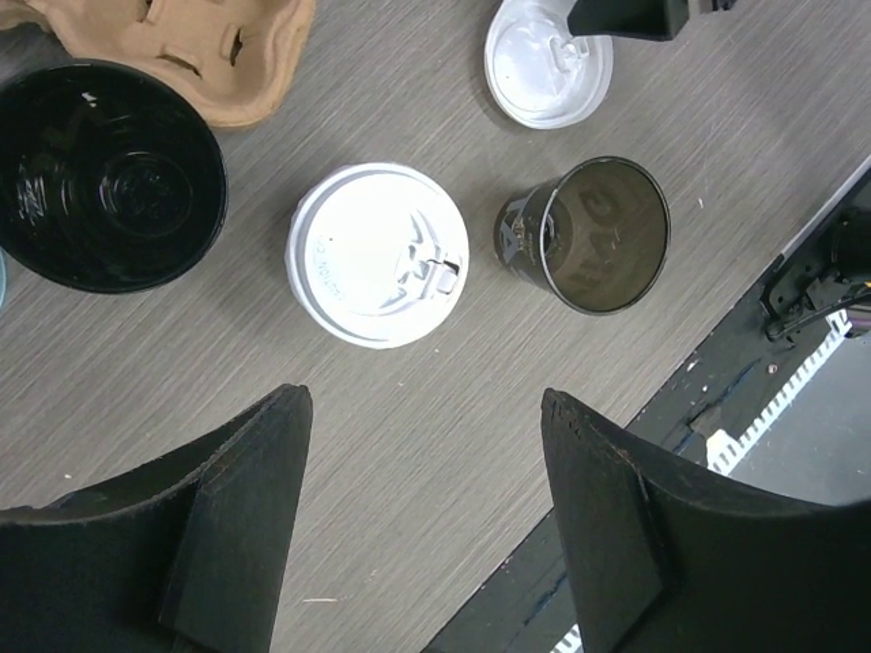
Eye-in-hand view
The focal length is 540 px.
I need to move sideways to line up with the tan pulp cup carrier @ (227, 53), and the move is 106 millimeters to the left.
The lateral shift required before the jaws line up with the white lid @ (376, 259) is 24 millimeters to the left.
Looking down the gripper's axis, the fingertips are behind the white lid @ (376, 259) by 107 millimeters.
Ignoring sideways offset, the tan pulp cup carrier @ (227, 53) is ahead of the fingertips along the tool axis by 213 millimeters.
